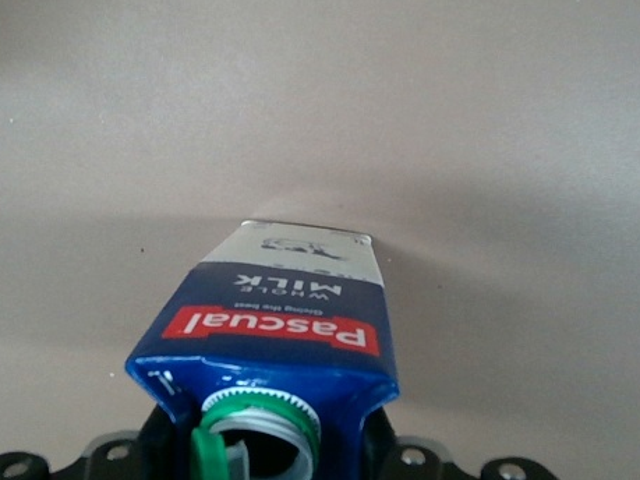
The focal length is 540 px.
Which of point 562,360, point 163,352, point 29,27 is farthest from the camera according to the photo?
point 562,360

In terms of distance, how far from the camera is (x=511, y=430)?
1.114 feet

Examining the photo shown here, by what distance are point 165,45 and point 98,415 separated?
22.8 cm

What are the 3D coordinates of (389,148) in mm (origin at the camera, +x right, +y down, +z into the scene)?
(40, -53, 310)

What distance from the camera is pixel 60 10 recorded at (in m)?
0.29

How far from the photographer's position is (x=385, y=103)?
1.002 feet

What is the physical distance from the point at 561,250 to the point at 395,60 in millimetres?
147

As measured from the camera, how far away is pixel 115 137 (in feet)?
1.01

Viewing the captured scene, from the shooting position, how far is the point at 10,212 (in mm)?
314

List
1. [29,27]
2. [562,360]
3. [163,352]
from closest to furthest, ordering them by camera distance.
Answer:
[163,352]
[29,27]
[562,360]

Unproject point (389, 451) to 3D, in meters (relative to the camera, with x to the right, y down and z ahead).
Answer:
(0.015, 0.047, 0.122)

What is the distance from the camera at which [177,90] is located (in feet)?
0.99

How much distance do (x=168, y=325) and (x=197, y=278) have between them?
0.04 metres

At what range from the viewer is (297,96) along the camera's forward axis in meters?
0.30

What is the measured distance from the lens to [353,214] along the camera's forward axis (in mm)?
316

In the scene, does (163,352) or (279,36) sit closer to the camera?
(163,352)

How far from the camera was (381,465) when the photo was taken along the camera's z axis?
121mm

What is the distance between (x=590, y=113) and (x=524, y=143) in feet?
0.13

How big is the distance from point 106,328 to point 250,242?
0.484 feet

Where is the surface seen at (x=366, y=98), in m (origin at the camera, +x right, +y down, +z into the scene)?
(0.026, -0.080, 0.305)

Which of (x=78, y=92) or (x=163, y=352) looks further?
(x=78, y=92)

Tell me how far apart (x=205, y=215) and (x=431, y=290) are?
14.1 centimetres
